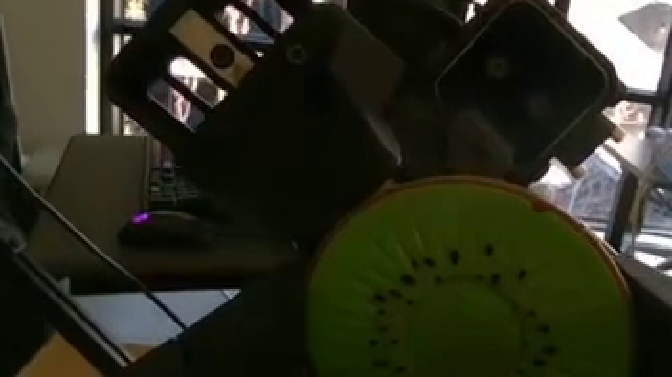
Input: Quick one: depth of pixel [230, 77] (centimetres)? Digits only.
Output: 16.9
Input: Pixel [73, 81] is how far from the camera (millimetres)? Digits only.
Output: 3262
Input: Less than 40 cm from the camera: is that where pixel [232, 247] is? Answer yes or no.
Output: no
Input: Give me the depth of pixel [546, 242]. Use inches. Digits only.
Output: 3.4
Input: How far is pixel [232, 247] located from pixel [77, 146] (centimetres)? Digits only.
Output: 49.9
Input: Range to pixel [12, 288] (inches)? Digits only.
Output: 21.6
